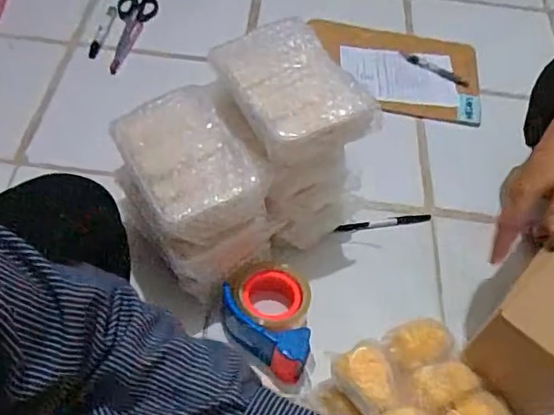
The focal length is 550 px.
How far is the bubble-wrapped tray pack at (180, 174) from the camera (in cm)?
62.8
